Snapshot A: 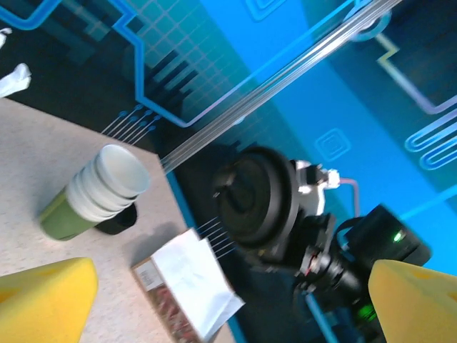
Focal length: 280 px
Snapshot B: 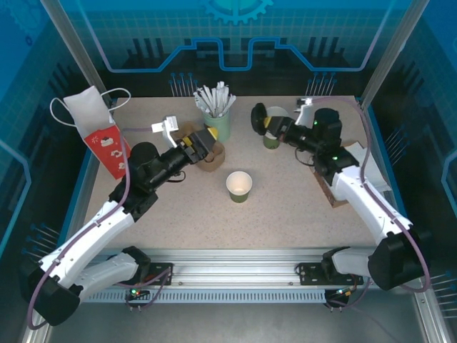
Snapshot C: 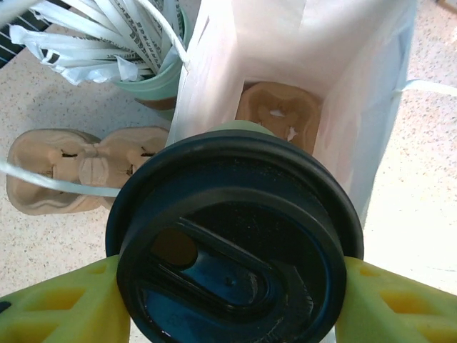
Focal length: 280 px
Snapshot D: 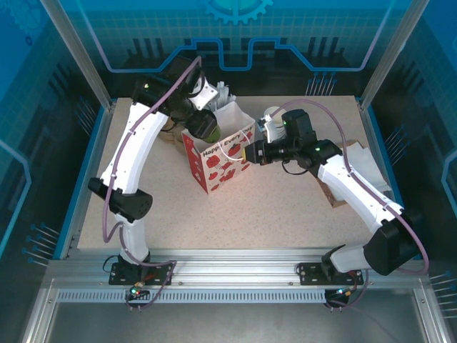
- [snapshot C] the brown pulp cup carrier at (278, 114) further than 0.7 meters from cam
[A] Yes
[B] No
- [B]
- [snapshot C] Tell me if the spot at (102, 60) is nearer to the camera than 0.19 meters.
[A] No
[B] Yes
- [A]
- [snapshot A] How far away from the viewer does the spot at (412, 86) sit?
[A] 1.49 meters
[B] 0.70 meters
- [B]
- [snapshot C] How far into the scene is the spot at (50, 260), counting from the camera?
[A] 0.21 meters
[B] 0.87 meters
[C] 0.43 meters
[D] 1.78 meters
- [C]
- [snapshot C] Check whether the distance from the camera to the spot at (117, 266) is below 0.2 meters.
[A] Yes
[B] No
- [A]
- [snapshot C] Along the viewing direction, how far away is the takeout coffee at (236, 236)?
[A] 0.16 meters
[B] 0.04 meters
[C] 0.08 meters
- [C]
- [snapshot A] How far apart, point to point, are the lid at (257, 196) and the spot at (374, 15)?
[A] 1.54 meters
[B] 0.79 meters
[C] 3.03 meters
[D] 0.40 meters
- [B]
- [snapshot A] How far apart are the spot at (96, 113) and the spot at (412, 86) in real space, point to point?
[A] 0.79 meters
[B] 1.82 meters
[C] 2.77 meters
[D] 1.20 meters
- [A]
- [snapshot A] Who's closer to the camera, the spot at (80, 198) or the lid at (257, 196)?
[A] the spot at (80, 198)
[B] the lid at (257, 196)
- [B]
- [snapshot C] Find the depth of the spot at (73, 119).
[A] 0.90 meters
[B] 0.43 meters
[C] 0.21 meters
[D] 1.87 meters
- [B]
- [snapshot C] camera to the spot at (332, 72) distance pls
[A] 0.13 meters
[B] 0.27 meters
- [B]
